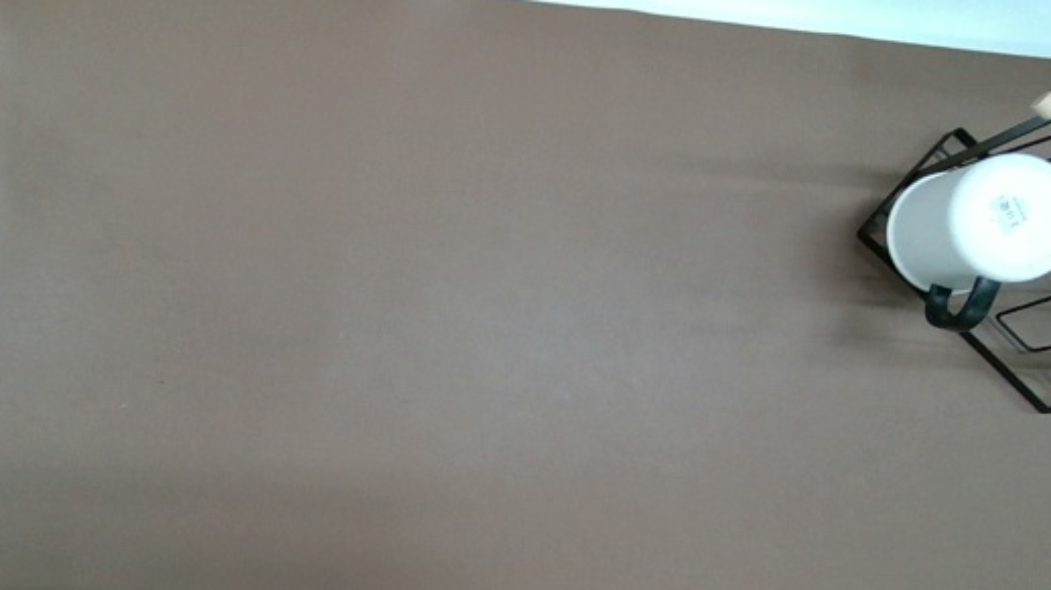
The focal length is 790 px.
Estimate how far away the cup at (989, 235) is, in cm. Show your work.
Real size: about 8.7 cm
Endpoints: (950, 171), (1016, 280)
Apparent size = sqrt((1016 - 950)^2 + (280 - 171)^2) = 127 px
Distance from the camera = focal length * real size / apparent size = 790 * 8.7 / 127 = 54.1 cm
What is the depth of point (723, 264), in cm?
66.0
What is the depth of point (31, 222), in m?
0.64
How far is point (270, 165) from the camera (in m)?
0.65
